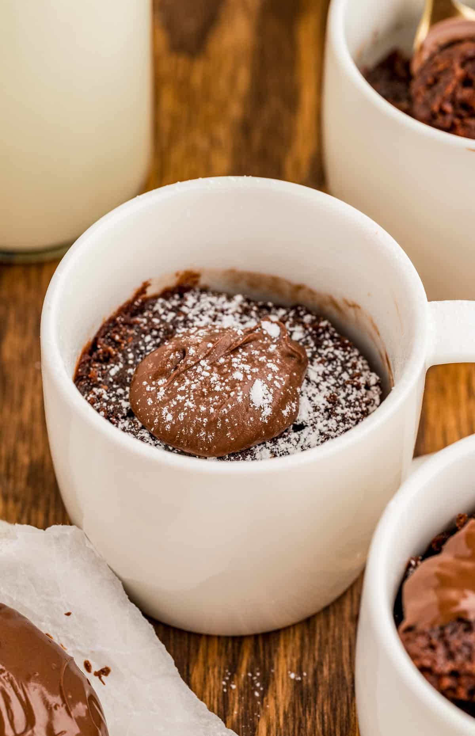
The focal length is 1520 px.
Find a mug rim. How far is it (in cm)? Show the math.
Position in the image: (196, 461)
Edges: (43, 326), (428, 338)
Size in the image = sqrt((428 - 43)^2 + (338 - 326)^2) = 385 px
Actual size: about 8.5 cm
Depth = focal length * actual size / size in the image = 1520 * 8.5 / 385 = 33.6 cm
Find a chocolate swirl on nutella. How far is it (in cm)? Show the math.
Position in the image: (220, 388)
Edges: (133, 408), (305, 367)
Size in the image = sqrt((305 - 133)^2 + (408 - 367)^2) = 177 px
Actual size: about 4.1 cm
Depth = focal length * actual size / size in the image = 1520 * 4.1 / 177 = 35.2 cm
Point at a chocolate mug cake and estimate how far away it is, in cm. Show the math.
Position in the image: (224, 374)
Edges: (81, 360), (381, 391)
Size in the image = sqrt((381 - 81)^2 + (391 - 360)^2) = 302 px
Actual size: about 7.2 cm
Depth = focal length * actual size / size in the image = 1520 * 7.2 / 302 = 36.2 cm
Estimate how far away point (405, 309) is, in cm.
34.8
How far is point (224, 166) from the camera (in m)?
0.461
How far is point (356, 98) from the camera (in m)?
0.385
